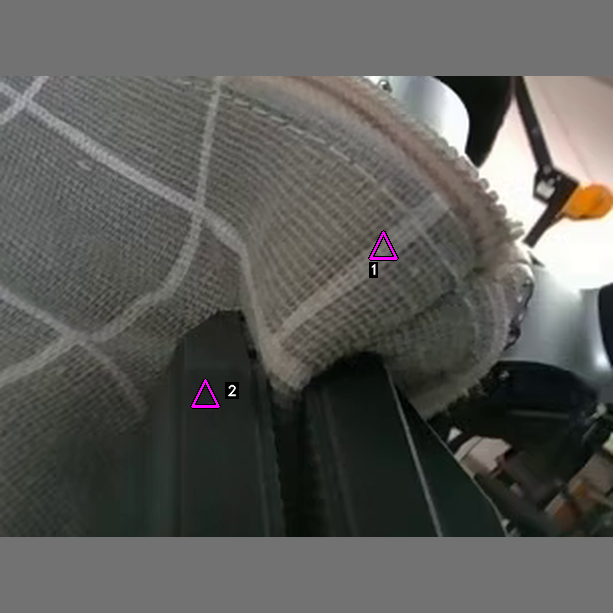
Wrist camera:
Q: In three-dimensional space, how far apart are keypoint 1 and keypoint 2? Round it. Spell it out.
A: Two centimetres
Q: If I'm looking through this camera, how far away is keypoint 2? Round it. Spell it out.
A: Seven centimetres
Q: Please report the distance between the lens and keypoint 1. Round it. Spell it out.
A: Eight centimetres
